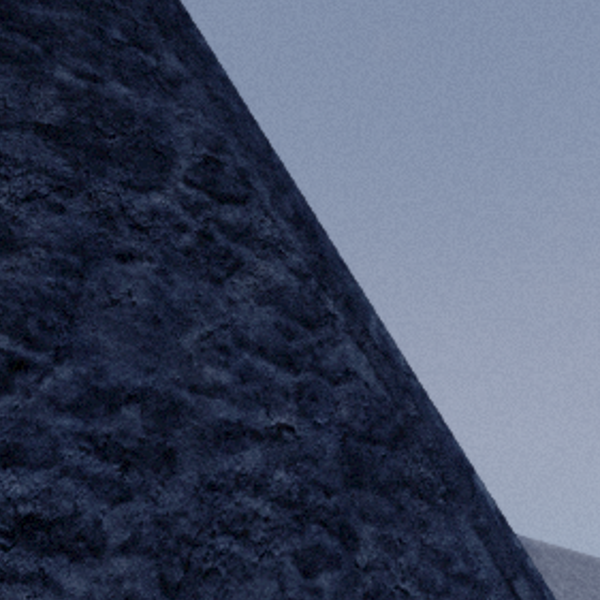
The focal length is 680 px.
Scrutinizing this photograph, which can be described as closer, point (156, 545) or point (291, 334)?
point (156, 545)

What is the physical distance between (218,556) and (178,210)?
1.16m

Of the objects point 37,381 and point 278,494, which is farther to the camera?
point 278,494

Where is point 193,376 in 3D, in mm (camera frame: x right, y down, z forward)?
(-360, 244, 2264)

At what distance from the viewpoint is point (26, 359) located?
193cm

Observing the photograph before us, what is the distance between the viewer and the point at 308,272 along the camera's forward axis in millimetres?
2745

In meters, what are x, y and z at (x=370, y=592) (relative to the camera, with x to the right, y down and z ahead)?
(0.23, 1.00, 2.46)

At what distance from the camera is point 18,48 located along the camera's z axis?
7.25 ft

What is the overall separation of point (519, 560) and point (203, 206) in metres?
2.03

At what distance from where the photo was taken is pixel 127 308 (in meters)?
2.18

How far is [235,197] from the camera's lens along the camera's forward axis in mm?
2623

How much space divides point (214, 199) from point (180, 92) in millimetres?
458

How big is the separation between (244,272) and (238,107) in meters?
0.80

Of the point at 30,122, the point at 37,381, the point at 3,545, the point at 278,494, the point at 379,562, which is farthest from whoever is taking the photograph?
the point at 379,562

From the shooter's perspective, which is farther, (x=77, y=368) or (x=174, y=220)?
(x=174, y=220)

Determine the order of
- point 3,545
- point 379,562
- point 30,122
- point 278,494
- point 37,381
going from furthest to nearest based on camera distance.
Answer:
point 379,562, point 278,494, point 30,122, point 37,381, point 3,545

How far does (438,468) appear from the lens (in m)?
2.87

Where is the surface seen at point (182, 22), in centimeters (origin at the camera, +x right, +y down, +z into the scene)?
(-51, -119, 281)

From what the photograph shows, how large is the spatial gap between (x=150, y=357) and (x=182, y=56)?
1264 mm

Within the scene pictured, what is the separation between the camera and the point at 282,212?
2758 mm

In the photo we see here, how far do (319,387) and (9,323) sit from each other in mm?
1149

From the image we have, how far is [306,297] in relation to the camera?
269 centimetres

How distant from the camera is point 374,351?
2844 millimetres
